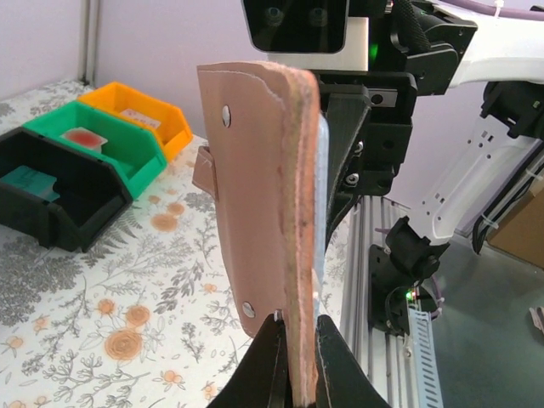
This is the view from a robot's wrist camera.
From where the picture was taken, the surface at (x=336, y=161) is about 0.159 meters away.
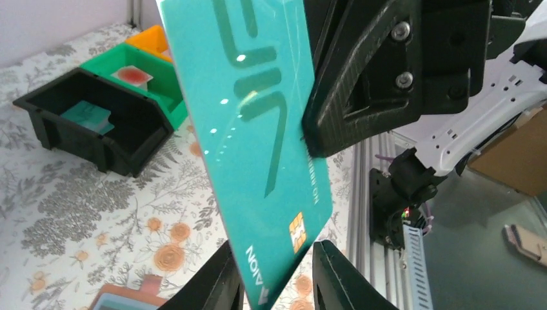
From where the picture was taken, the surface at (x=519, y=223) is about 0.729 meters away.
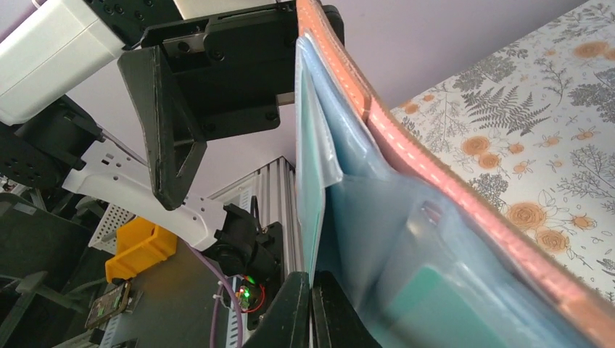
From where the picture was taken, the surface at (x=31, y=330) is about 1.691 meters away.
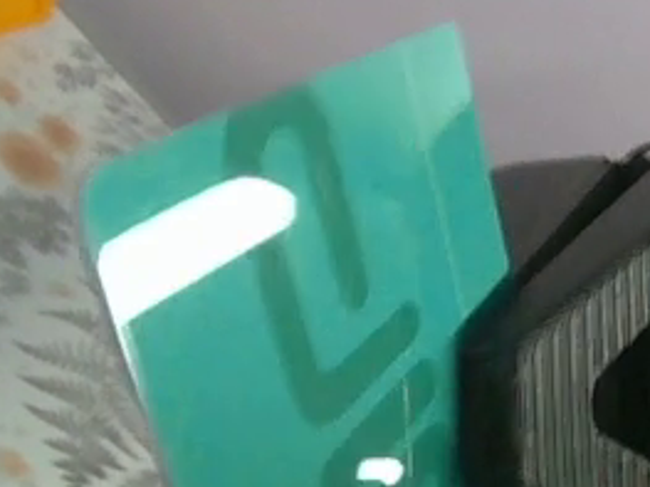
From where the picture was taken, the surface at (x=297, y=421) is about 0.077 meters away.
